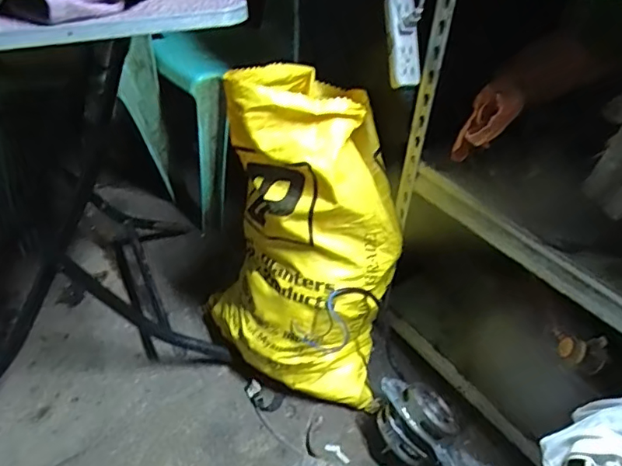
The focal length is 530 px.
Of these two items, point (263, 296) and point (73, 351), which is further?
point (73, 351)

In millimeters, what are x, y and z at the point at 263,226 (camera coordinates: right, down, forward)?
(-80, -11, 894)

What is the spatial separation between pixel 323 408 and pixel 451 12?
0.716 m

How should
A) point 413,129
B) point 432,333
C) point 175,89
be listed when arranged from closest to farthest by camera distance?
point 413,129
point 432,333
point 175,89

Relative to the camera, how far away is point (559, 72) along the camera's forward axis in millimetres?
849

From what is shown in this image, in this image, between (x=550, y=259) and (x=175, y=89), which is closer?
(x=550, y=259)

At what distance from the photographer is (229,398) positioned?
991mm

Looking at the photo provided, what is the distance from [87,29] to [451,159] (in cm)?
56.7

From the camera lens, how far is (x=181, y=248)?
140.8 cm

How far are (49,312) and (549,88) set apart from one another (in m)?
1.065

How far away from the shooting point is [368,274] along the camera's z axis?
0.897m

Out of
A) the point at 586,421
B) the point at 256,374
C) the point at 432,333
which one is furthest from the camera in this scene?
the point at 432,333

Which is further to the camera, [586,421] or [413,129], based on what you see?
[413,129]

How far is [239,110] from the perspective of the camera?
0.796 metres

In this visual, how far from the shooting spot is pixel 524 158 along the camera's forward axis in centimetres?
80.5

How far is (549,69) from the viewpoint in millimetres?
865

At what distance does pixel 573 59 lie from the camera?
0.879m

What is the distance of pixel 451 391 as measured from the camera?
104.5 cm

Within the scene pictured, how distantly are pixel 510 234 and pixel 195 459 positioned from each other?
2.102 feet

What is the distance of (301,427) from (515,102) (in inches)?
25.73

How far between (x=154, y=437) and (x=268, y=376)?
226 millimetres

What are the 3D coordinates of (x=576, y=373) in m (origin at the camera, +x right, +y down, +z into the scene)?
(0.406, 0.214, 0.808)

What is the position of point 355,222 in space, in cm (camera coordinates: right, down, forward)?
(7.2, -1.7, 85.6)
